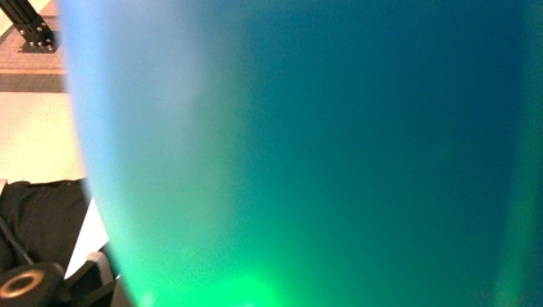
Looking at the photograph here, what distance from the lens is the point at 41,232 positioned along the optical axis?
1.013 feet

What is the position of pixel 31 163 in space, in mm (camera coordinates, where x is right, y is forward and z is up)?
(-844, 972, -35)

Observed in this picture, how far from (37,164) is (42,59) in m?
0.63

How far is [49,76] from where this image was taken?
1233mm

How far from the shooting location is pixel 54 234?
12.08 inches

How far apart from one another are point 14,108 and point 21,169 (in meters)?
0.34

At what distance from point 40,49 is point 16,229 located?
4.738 feet

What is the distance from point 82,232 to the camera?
0.655 feet

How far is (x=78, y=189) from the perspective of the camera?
35.7 centimetres

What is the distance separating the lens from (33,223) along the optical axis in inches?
12.37

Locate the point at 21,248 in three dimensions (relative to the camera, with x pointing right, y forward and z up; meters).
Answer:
(-0.269, 0.298, -0.103)

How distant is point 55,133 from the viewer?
105.0 cm

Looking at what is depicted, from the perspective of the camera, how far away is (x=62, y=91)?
46.48 inches

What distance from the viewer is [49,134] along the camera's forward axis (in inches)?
41.24

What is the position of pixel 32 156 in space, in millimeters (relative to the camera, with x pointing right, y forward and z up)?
(-853, 989, -12)
